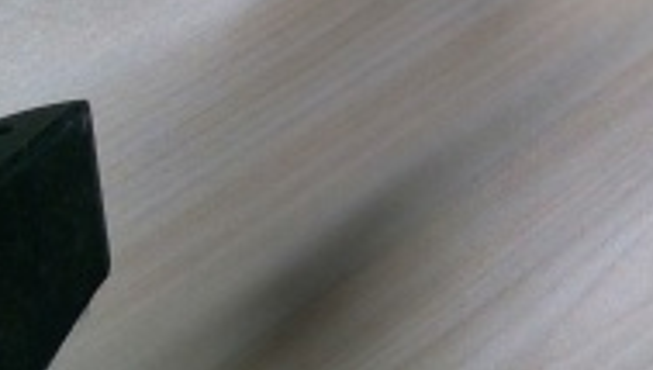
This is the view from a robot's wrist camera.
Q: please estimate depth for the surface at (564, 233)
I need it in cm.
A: approximately 15.9 cm
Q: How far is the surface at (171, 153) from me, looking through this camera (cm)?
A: approximately 15.4 cm
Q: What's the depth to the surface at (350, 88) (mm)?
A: approximately 159 mm
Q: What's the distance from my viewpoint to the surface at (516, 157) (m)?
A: approximately 0.160 m
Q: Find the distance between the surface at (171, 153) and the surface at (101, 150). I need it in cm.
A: approximately 1.3 cm
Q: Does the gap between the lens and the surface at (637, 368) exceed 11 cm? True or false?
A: true
